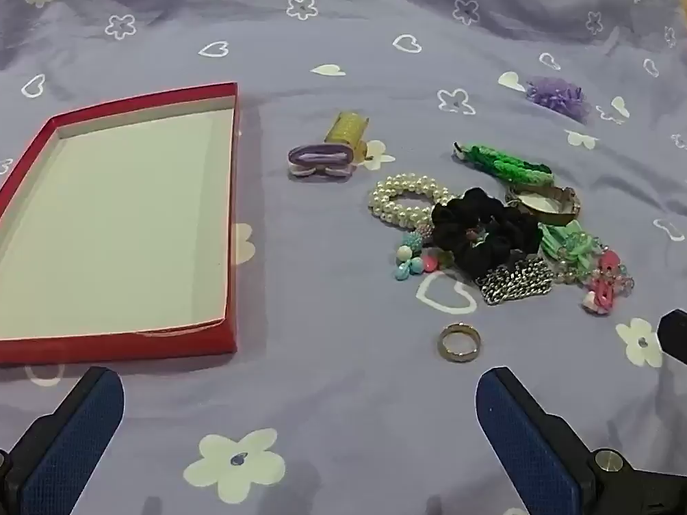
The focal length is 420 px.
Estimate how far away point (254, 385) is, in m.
0.199
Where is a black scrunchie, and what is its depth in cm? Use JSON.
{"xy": [511, 228], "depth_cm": 24.8}
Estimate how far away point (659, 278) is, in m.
0.233
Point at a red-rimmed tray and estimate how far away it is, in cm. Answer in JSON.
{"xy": [100, 253], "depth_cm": 27.5}
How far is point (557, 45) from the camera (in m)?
0.521
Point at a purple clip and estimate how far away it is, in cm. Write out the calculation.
Pixel: (332, 160)
Edges: (288, 160), (352, 160)
Apparent span = 352 − 288 = 64 px
Real span ≈ 5.0 cm
Depth = focal length × real span ÷ apparent span = 420 × 5.0 ÷ 64 = 32.8 cm
